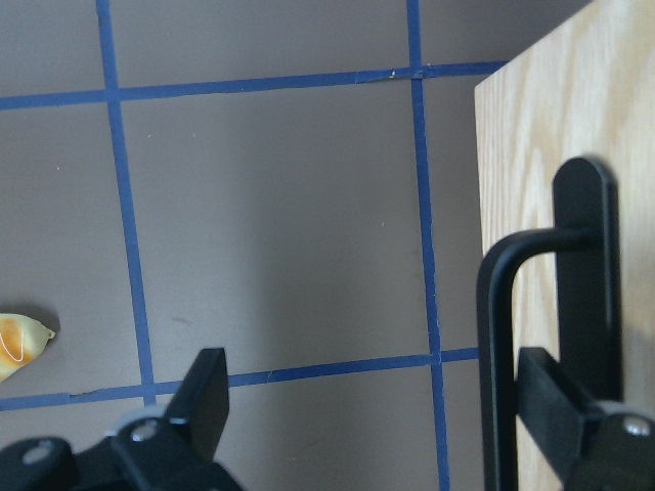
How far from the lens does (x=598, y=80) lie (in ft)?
0.537

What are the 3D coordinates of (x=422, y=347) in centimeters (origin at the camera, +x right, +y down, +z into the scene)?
(7.2, 8.7, 40.2)

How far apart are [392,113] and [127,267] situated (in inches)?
9.69

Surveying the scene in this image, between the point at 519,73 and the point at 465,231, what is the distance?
189 mm

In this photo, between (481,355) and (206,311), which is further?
(206,311)

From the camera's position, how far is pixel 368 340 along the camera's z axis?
39.9cm

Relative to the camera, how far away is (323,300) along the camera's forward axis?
394 mm

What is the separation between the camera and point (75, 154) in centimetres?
37.4

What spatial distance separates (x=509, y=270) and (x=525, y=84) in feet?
0.368

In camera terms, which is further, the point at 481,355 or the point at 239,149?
the point at 239,149

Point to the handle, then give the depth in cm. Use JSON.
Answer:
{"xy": [495, 307], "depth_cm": 14.4}

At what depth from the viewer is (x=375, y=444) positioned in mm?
407

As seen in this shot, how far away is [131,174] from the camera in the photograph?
378mm

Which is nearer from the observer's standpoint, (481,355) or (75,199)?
(481,355)

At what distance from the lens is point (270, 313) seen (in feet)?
1.289

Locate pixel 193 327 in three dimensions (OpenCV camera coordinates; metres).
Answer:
(-0.116, 0.069, 0.390)

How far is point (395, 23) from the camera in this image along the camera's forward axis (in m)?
0.381

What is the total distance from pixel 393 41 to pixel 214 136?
161 millimetres
